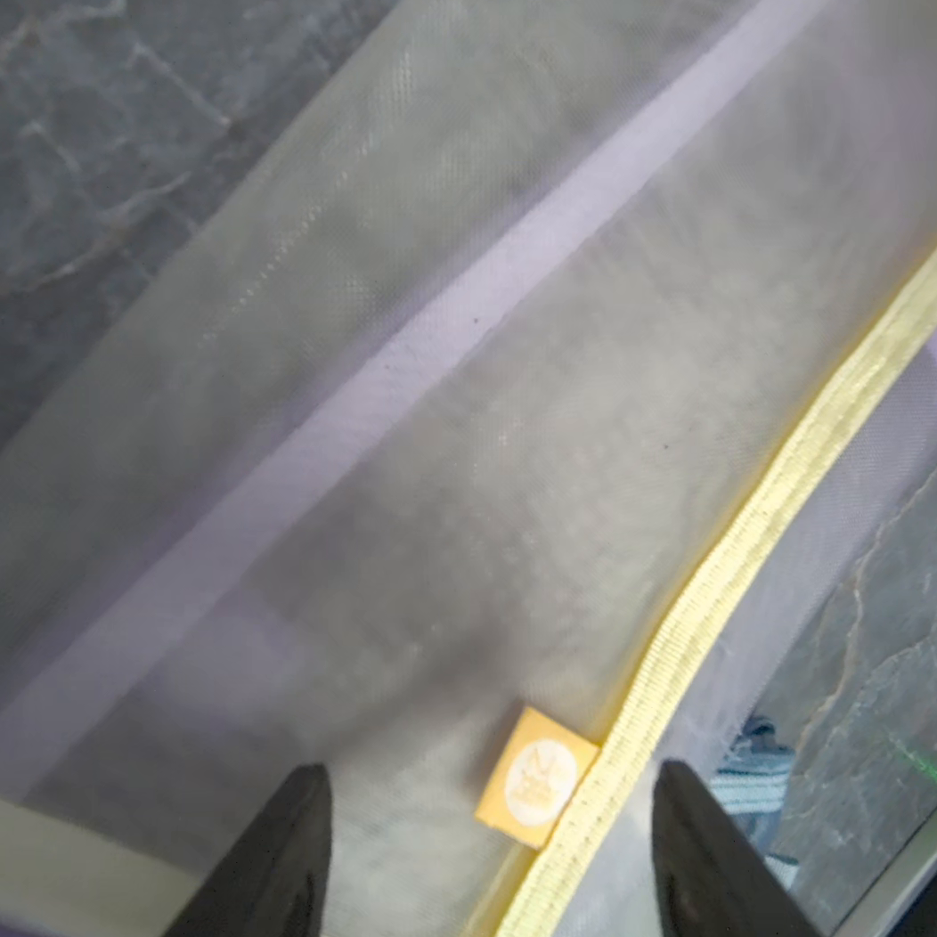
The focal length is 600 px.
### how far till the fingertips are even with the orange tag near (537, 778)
around 1.0 inches

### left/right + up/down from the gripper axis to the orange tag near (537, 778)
0.5 inches to the right, then 1.1 inches down

